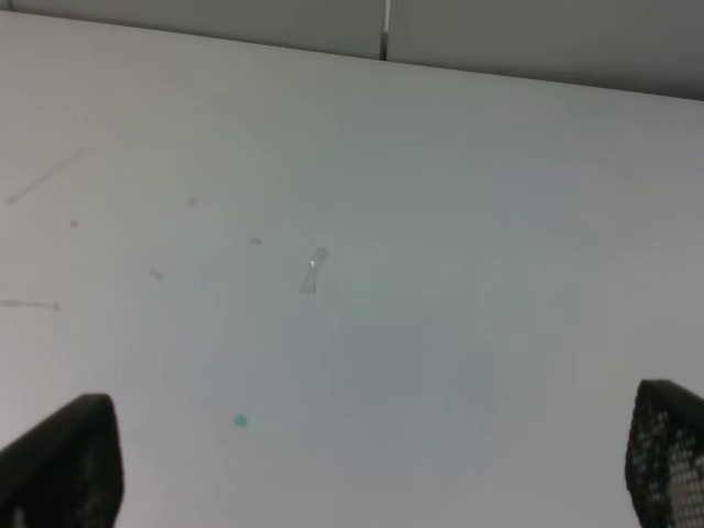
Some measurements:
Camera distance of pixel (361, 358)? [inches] 17.2
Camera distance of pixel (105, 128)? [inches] 22.9
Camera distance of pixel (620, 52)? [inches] 25.0
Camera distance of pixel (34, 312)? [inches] 17.7
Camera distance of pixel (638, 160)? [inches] 23.0
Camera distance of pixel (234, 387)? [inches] 16.5
